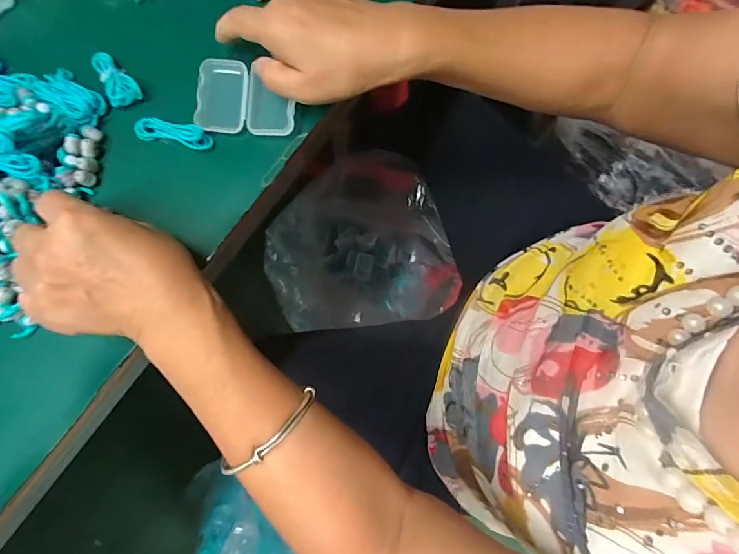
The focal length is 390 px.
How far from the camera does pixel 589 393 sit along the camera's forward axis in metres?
0.218

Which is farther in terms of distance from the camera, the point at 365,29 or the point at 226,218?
the point at 226,218

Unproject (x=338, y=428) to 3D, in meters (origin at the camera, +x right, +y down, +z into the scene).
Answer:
(-0.019, 0.095, 0.245)

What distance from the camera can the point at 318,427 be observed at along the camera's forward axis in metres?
0.234

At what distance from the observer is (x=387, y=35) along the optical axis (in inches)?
10.09

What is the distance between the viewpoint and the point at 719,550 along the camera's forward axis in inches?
5.56

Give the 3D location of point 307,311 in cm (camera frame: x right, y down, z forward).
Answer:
(-12.6, 7.0, 79.1)

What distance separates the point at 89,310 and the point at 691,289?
323 mm

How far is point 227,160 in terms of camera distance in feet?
1.001

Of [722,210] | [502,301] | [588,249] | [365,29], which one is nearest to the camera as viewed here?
[722,210]

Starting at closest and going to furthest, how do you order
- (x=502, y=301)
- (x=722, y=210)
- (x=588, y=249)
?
(x=722, y=210), (x=588, y=249), (x=502, y=301)

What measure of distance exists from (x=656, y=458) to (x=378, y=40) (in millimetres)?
278

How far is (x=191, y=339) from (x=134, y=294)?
0.041 meters

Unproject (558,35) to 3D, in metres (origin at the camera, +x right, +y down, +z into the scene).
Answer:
(0.132, -0.169, 0.274)

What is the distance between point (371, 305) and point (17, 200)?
1.961ft

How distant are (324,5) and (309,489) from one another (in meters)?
0.296

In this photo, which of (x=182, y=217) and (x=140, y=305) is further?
(x=182, y=217)

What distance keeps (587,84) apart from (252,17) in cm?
24.1

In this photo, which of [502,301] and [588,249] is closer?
[588,249]

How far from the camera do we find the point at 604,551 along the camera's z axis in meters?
0.180

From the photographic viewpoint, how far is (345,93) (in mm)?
270

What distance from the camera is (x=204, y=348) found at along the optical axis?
0.223 metres

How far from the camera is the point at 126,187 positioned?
298 millimetres
